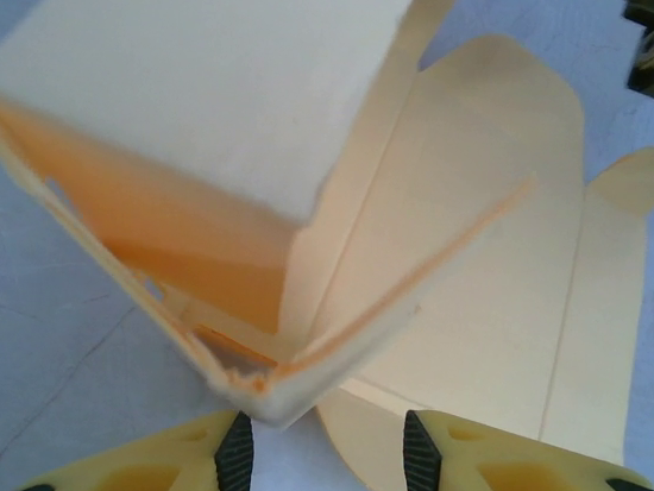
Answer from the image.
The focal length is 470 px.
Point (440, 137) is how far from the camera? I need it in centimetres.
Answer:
22.1
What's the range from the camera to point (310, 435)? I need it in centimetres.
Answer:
14.6
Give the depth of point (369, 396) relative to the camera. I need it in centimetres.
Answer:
15.8
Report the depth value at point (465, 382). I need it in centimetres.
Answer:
17.7
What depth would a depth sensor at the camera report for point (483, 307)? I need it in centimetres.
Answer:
19.4
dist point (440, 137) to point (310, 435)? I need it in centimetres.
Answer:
14.6
